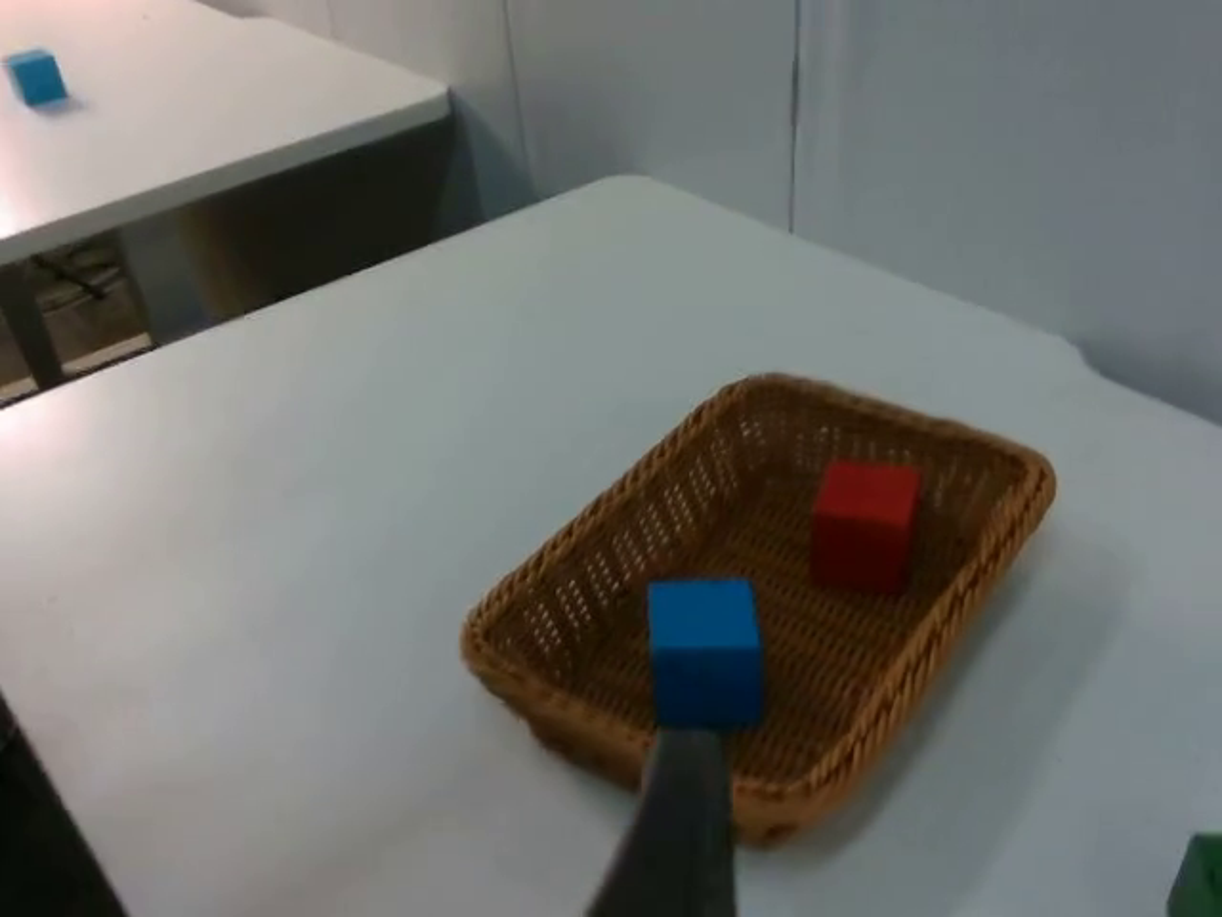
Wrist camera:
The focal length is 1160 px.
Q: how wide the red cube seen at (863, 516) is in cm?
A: ~5.0 centimeters.
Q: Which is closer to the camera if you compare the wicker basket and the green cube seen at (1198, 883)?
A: The green cube.
